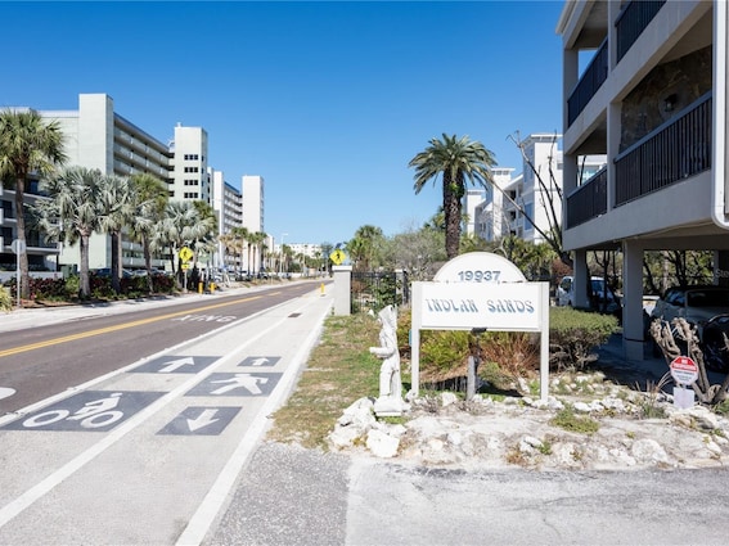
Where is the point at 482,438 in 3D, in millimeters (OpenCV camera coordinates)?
(1308, 1841, 5666)

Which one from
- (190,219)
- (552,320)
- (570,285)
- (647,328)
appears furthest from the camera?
(190,219)

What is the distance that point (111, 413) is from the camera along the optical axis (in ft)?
23.4

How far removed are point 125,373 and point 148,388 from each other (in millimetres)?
1705

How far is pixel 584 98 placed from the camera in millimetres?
14282

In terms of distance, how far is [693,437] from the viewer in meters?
5.71

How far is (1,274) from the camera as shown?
154ft

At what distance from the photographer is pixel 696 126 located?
777 cm

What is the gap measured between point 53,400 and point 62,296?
25.7 metres

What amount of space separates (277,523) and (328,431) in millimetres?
2238

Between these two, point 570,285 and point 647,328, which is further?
point 570,285

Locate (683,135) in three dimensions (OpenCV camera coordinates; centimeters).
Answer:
(501, -216, 814)

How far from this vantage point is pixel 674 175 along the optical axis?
837cm

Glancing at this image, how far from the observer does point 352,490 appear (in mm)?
4647

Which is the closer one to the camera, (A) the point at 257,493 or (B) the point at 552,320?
(A) the point at 257,493

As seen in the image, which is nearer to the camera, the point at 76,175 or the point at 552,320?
the point at 552,320

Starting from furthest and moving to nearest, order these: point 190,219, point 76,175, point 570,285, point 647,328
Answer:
1. point 190,219
2. point 76,175
3. point 570,285
4. point 647,328

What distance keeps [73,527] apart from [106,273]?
5522cm

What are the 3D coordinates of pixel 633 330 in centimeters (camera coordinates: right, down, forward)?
(592, 128, 1137)

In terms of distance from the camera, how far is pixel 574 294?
605 inches

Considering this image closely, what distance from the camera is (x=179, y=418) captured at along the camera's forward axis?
6927 millimetres

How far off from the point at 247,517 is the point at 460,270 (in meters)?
4.80

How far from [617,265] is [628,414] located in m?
40.0
